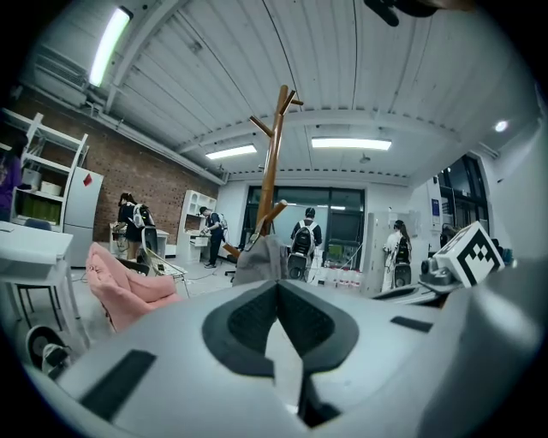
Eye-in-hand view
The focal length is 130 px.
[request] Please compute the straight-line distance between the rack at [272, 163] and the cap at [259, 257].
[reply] 0.25 m
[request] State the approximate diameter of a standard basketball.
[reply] About 24 cm
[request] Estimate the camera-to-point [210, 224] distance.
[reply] 2.81 m
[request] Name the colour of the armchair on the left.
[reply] Pink
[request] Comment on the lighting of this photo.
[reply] The room is lit by bright ceiling lights, with dark rounded corners around the fisheye image.
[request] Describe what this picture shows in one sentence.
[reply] A fisheye view from a gripper shows a room with a brick wall, a wooden coat stand, a pink armchair, white shelves and several people, some wearing backpacks.
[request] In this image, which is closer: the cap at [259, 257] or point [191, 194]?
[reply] The cap at [259, 257]
